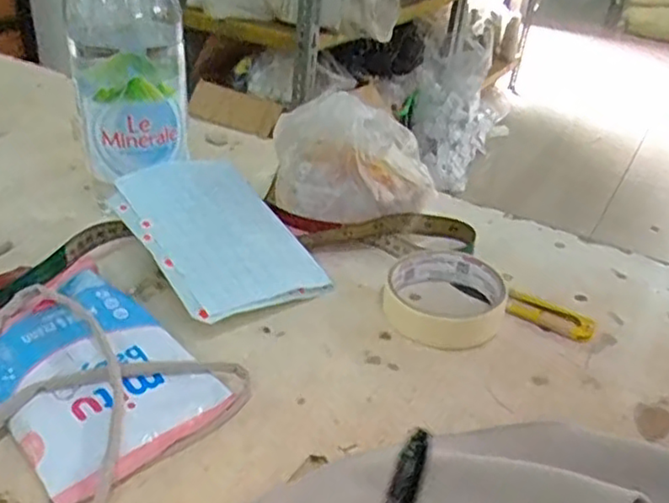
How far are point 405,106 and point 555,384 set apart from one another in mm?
1819

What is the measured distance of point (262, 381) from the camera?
409mm

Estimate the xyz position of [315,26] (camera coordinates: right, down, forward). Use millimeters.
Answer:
(-45, -534, 1593)

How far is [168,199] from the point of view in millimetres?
505

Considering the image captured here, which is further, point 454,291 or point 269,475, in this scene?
point 454,291

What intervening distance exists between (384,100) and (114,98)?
1.670 metres

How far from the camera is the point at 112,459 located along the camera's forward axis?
1.125 feet

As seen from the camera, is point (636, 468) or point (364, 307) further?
point (364, 307)

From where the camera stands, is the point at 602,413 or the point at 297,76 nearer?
the point at 602,413

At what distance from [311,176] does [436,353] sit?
0.187 meters

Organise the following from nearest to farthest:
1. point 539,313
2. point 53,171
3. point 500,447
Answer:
point 500,447, point 539,313, point 53,171

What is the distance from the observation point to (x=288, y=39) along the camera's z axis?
1.658 m

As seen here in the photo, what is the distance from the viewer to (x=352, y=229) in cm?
54.3

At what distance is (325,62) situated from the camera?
168.6 centimetres

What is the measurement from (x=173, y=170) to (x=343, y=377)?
0.226 m

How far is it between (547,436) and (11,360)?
308 mm

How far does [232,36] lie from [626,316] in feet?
4.785

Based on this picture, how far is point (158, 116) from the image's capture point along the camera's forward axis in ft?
1.690

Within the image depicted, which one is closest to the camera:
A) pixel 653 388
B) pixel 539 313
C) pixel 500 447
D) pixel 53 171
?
pixel 500 447

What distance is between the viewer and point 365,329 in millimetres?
462

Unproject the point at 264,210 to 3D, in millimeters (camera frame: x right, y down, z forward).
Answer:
(-55, -32, 528)

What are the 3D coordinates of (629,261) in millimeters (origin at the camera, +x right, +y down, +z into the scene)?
(244, 8, 553)

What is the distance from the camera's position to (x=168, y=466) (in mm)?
352
